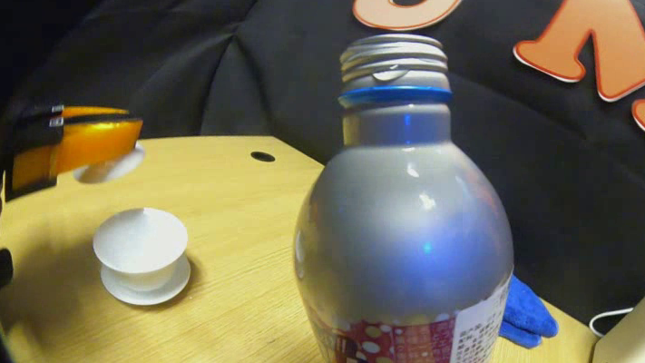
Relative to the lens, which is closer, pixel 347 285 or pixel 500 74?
pixel 347 285

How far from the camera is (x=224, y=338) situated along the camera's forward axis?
248 millimetres

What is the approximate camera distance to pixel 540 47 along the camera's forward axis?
0.327 m

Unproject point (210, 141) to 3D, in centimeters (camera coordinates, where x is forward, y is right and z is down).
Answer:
(83.9, -34.4, -14.9)

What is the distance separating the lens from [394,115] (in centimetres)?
7.0

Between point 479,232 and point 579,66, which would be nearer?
point 479,232

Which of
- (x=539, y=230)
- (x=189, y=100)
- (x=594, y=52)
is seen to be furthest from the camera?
(x=189, y=100)

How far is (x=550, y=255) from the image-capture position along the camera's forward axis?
40.2 centimetres

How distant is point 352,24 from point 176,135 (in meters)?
0.651

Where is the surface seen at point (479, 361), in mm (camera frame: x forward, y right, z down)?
(64, 45, 61)

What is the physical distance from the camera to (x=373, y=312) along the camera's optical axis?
0.057 meters

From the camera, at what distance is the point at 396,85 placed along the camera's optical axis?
0.227 feet

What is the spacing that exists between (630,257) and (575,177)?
0.703 feet

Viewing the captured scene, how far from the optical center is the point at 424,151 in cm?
6.9

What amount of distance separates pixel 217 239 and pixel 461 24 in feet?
1.851

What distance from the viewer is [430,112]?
0.070 meters

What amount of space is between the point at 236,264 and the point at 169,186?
0.274 metres

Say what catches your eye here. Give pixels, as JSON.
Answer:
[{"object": "silver water bottle", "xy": [405, 252]}, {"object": "lid", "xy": [108, 169]}, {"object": "white teacup", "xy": [141, 241]}]
